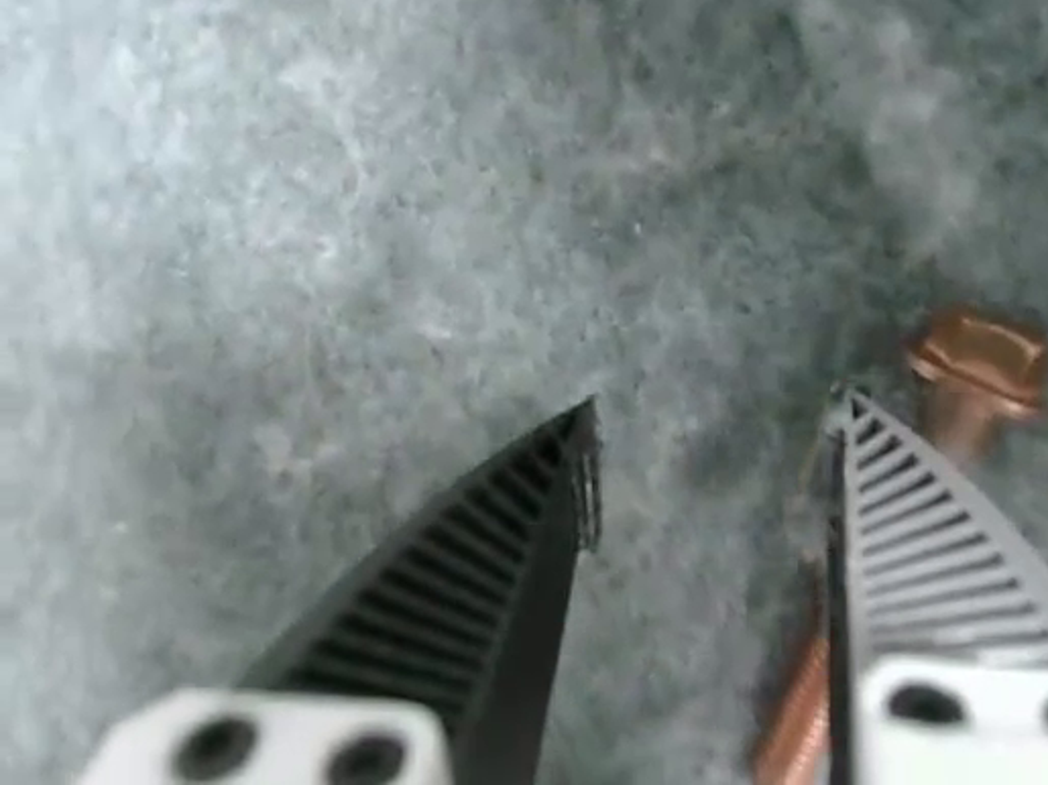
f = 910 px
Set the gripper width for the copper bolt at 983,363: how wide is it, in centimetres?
The estimated width of the copper bolt at 983,363 is 1.4 centimetres.
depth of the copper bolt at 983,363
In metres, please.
The z-distance from the camera to the copper bolt at 983,363 is 0.114 metres.
